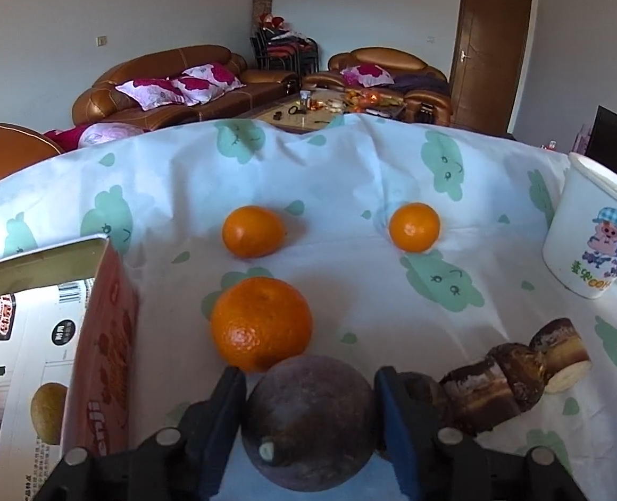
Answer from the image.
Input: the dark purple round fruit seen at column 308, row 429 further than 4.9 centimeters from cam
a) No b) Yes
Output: b) Yes
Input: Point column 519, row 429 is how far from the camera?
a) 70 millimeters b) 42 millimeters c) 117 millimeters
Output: c) 117 millimeters
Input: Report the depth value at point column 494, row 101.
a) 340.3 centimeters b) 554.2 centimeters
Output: a) 340.3 centimeters
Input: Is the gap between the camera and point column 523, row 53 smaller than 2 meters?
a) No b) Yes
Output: a) No
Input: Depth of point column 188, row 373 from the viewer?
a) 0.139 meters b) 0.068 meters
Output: a) 0.139 meters
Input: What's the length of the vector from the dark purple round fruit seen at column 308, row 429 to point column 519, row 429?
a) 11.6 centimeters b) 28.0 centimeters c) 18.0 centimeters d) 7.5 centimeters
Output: a) 11.6 centimeters
